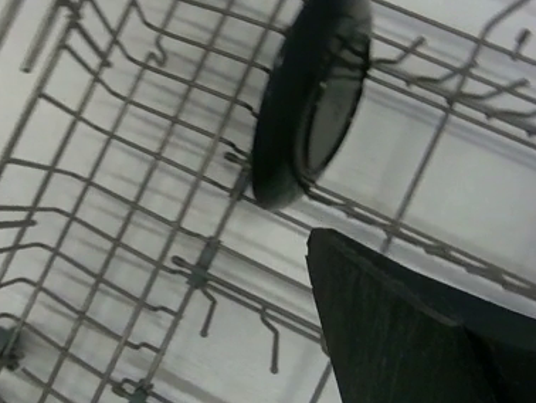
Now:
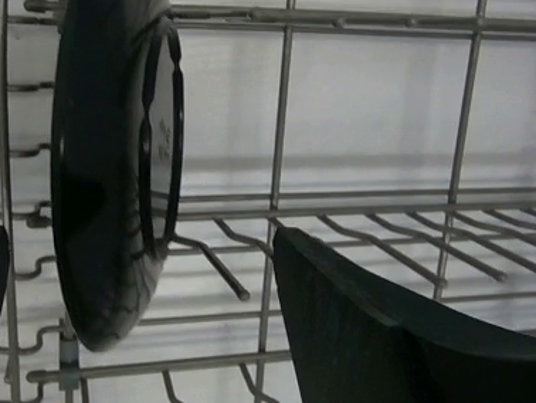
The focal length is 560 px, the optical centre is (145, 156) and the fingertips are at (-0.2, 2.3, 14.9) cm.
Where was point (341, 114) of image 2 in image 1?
[473, 201]
